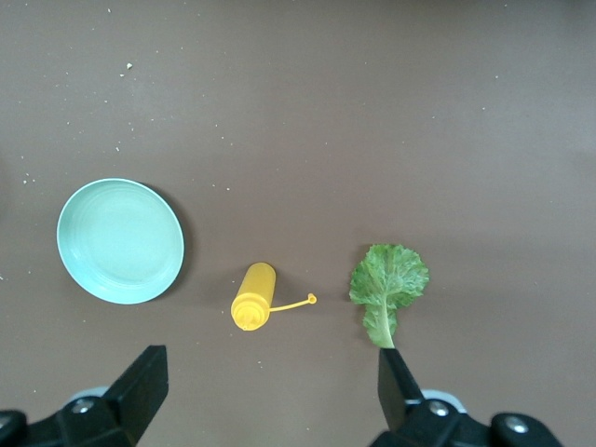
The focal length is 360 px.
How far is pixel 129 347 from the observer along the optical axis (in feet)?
2.000

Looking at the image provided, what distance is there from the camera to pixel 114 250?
57.3 centimetres

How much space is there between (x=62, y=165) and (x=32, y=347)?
325 millimetres

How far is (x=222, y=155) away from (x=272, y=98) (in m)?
0.114

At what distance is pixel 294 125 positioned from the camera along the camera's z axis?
1.748 ft

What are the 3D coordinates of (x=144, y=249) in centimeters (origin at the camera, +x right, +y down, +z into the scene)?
(-24.7, 3.8, 57.1)

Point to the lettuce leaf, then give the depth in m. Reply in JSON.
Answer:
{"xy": [386, 284], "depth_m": 0.557}

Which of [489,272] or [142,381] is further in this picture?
[489,272]

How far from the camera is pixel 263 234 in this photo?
1.852ft

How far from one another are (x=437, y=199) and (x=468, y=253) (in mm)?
101

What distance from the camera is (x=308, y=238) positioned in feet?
1.848

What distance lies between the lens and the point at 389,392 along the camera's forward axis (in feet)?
0.423

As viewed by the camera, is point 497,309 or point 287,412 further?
point 287,412

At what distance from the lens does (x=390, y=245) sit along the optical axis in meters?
0.560

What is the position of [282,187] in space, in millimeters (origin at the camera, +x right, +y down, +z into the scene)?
(-27, -57, 550)

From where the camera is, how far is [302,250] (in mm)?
567

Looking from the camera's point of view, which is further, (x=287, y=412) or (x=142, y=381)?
(x=287, y=412)

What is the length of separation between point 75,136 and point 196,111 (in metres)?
0.192
